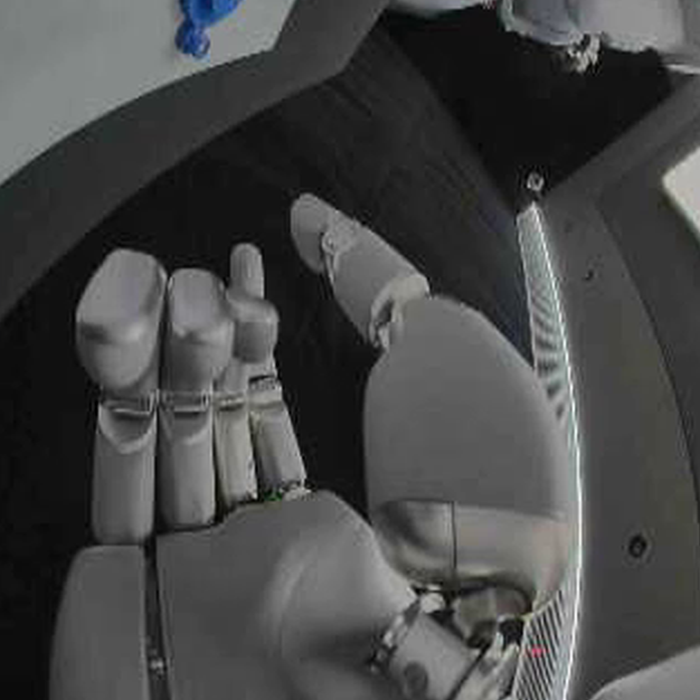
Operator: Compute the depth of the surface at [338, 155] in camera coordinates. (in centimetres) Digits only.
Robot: 95.5
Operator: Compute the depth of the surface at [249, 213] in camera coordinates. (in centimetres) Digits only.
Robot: 64.4
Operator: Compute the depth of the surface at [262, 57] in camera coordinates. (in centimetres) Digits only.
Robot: 30.0
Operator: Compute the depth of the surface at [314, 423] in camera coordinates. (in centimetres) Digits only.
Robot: 62.3
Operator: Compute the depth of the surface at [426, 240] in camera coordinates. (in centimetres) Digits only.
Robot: 120.1
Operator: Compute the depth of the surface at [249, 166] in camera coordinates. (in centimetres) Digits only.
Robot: 67.9
